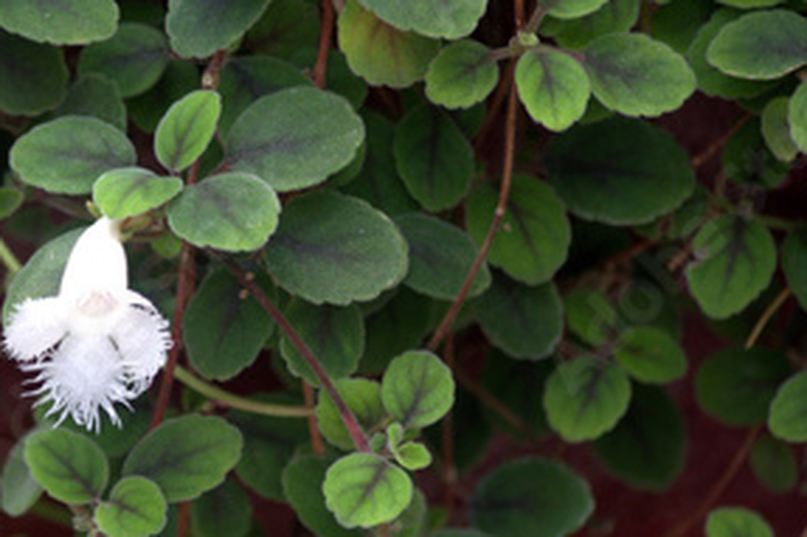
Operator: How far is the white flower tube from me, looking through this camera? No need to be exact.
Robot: approx. 13 inches
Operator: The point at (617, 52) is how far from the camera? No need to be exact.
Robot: approx. 15 inches
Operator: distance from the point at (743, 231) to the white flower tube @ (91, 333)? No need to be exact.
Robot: approx. 5 inches
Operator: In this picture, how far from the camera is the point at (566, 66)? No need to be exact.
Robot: approx. 14 inches
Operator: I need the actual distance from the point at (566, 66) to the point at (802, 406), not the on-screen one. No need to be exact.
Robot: approx. 3 inches
